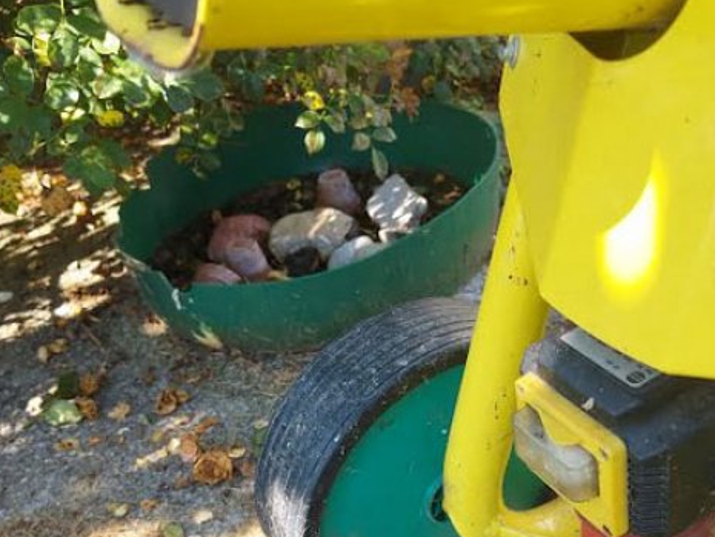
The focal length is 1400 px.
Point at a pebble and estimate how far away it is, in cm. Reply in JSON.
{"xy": [309, 233], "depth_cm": 148.4}
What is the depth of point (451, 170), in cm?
156.4
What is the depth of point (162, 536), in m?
1.205
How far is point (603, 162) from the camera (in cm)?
66.6
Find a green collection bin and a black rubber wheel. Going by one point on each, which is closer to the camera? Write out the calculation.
Green collection bin: pixel (322, 290), depth: about 131.7 cm
Black rubber wheel: pixel (375, 468), depth: about 98.9 cm
Comparison: 98.9 < 131.7
Closer: black rubber wheel
